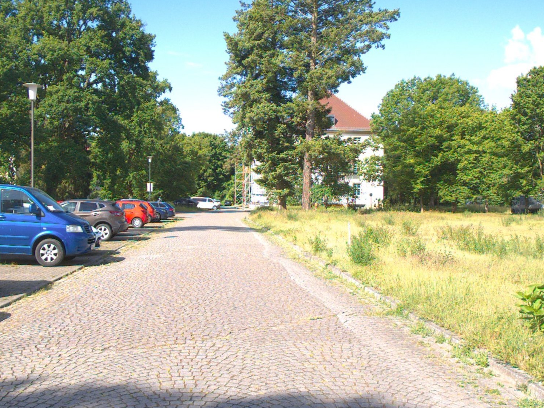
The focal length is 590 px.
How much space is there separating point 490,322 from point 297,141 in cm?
5600

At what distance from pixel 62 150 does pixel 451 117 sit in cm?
4023

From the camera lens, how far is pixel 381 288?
33.9 ft

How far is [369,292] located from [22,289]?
20.9 feet

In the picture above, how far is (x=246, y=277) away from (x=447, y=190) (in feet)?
172

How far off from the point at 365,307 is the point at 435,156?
54946 millimetres

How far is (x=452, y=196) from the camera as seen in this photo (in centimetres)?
5980

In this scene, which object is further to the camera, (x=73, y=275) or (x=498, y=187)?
(x=498, y=187)

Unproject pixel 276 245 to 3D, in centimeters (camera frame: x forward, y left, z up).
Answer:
(2144, -14, -142)

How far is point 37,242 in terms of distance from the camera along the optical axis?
570 inches

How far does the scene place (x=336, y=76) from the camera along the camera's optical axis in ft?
175

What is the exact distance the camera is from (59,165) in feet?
193

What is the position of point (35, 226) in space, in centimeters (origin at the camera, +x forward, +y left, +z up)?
(1429, 583, -54)

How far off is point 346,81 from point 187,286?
5057cm

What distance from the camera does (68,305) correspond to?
878 cm

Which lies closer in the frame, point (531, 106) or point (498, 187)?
point (531, 106)

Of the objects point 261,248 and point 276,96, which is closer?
point 261,248

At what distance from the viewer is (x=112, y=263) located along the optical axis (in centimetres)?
1530

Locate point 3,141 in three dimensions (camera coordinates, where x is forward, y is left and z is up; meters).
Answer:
(49.42, 22.94, 5.06)

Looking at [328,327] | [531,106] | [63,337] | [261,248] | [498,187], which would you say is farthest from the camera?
[498,187]

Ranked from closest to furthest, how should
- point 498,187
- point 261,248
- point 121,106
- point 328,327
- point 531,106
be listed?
point 328,327 < point 261,248 < point 531,106 < point 498,187 < point 121,106

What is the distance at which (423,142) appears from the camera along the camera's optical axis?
195 feet

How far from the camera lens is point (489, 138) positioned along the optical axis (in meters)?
56.4
